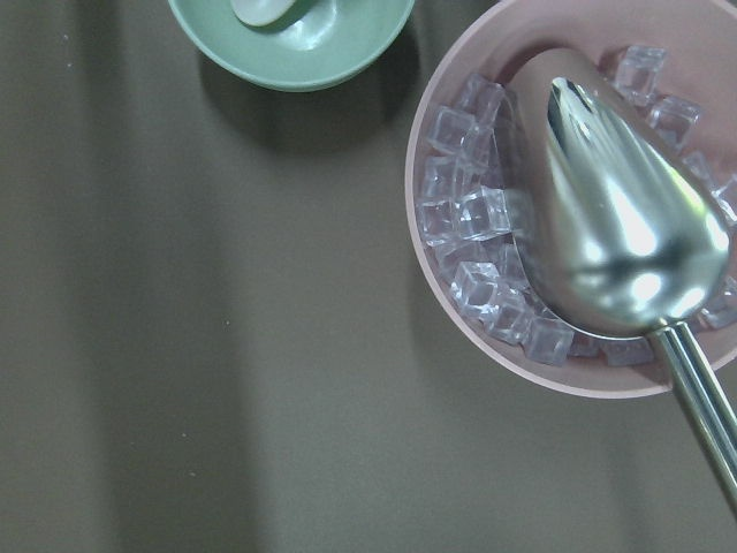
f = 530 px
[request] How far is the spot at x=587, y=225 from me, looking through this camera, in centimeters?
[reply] 24.6 cm
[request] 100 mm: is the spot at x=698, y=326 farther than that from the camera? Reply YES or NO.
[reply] YES
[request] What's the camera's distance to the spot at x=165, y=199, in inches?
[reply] 12.9 in
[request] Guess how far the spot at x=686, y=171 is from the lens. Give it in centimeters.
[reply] 24.9 cm
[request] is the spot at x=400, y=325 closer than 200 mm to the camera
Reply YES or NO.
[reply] NO
